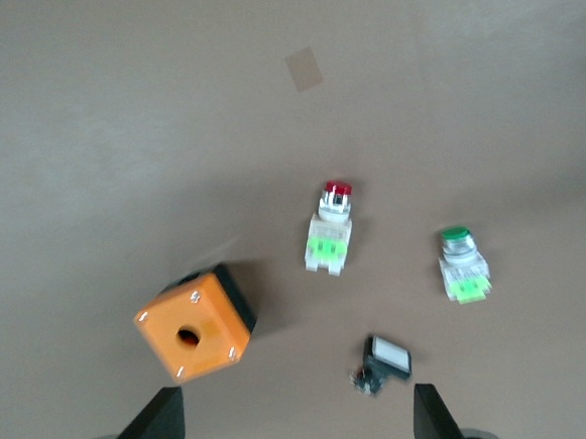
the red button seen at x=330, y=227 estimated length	0.082 metres
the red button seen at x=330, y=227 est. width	0.037 metres
